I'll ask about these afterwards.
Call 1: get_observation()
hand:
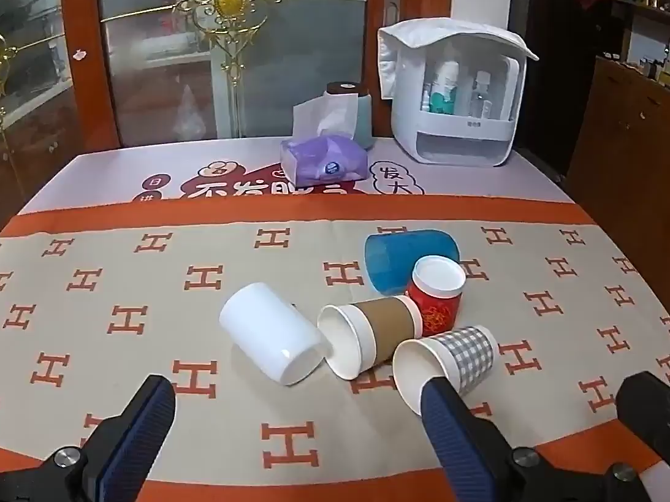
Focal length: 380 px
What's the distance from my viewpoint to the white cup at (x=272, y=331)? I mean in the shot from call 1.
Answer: 331 millimeters
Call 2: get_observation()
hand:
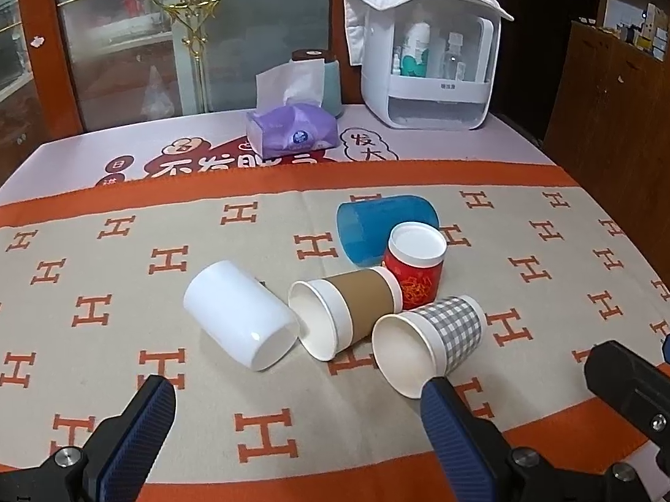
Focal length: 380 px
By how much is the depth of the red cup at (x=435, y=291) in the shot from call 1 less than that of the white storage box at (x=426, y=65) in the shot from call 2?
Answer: 278 millimeters
